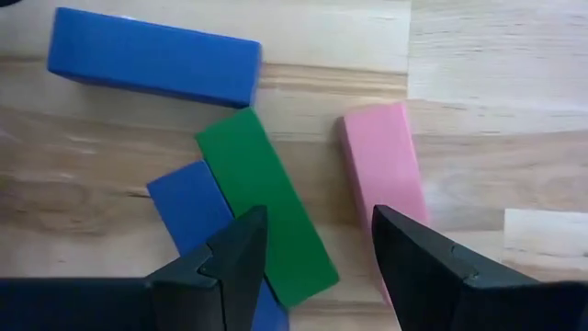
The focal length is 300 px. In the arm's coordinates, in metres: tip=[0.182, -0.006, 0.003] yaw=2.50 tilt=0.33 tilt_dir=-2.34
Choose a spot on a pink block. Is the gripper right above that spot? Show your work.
Pink block: pixel (384, 175)
Where the gripper would land: (317, 211)
Error right in the image: about 0.024 m
Error up in the image: about 0.017 m
Image right, in the arm's axes = (cos(yaw), sin(yaw)) = (cos(2.50), sin(2.50)) = (-0.801, 0.598)
Image up, in the arm's axes = (-sin(yaw), cos(yaw)) = (-0.598, -0.801)
Move = error right * image right + error up * image up = 0.024 * (-0.801, 0.598) + 0.017 * (-0.598, -0.801) = (-0.029, 0.001) m
New position = tip + move = (0.182, -0.006) + (-0.029, 0.001) = (0.153, -0.005) m
Distance to move = sqrt((-0.029)^2 + 0.001^2) = 0.029 m
Lined up (within 0.02 m)? 0.029 >= 0.02, so no
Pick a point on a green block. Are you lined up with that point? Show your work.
Green block: pixel (284, 221)
Where the gripper would land: (317, 211)
Error right in the image: about -0.015 m
Error up in the image: about 0.000 m
Image right, in the arm's axes = (cos(yaw), sin(yaw)) = (cos(2.50), sin(2.50)) = (-0.801, 0.598)
Image up, in the arm's axes = (-sin(yaw), cos(yaw)) = (-0.598, -0.801)
Move = error right * image right + error up * image up = -0.015 * (-0.801, 0.598) + 0.000 * (-0.598, -0.801) = (0.012, -0.009) m
New position = tip + move = (0.182, -0.006) + (0.012, -0.009) = (0.194, -0.015) m
Distance to move = sqrt(0.012^2 + (-0.009)^2) = 0.015 m
Lined up (within 0.02 m)? 0.015 < 0.02, so yes
